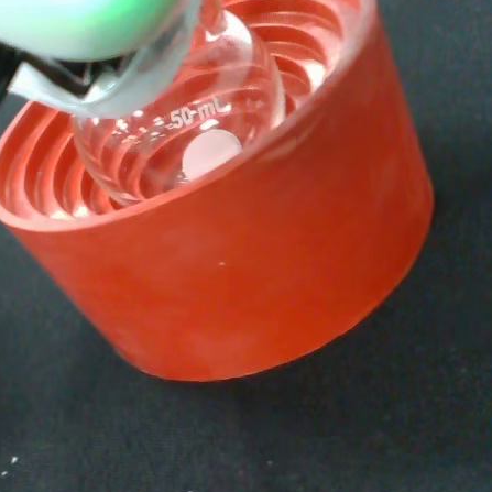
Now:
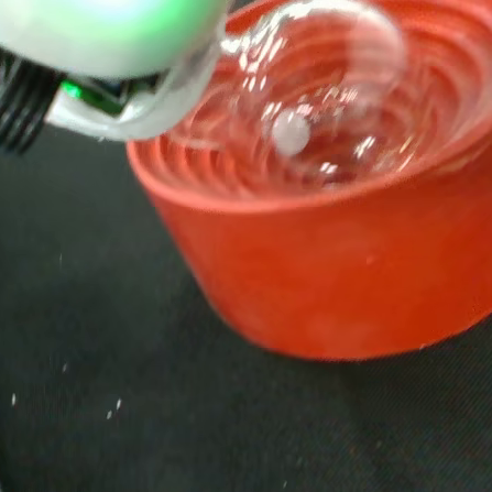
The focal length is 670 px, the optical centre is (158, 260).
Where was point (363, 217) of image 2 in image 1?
[200, 218]
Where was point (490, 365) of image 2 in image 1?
[378, 362]
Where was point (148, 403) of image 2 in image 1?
[42, 454]
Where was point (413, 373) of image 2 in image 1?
[303, 381]
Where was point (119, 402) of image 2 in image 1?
[15, 458]
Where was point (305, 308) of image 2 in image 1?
[177, 326]
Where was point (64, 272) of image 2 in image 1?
out of view
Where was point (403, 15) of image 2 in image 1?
[255, 19]
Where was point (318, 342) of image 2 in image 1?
[203, 362]
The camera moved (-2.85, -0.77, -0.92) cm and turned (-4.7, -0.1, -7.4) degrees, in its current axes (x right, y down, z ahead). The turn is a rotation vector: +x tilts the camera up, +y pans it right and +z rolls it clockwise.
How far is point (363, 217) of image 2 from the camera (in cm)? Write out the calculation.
In image 1: (200, 218)
Lens distortion: small
Corrected for the turn = (200, 218) rotated by (4.7, 0.1, 7.4) degrees = (210, 168)
Parallax in x = 210 − 363 = -153 px
Pixels from centre = 210 − 158 = 52 px
Depth = (focal length × move right − pixels from centre × move ahead) / parallax = (670 × (-2.85) − 52 × (-0.92)) / (-153) = (-1909.5 − (-47.84)) / (-153) = -1861.66 / (-153) = 12.2 cm
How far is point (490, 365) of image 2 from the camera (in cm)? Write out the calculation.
In image 1: (378, 362)
Lens distortion: small
Corrected for the turn = (378, 362) rotated by (4.7, 0.1, 7.4) degrees = (366, 334)
Parallax in x = 366 − 490 = -124 px
Pixels from centre = 366 − 158 = 208 px
Depth = (focal length × move right − pixels from centre × move ahead) / parallax = (670 × (-2.85) − 208 × (-0.92)) / (-124) = (-1909.5 − (-191.36)) / (-124) = -1718.14 / (-124) = 13.9 cm
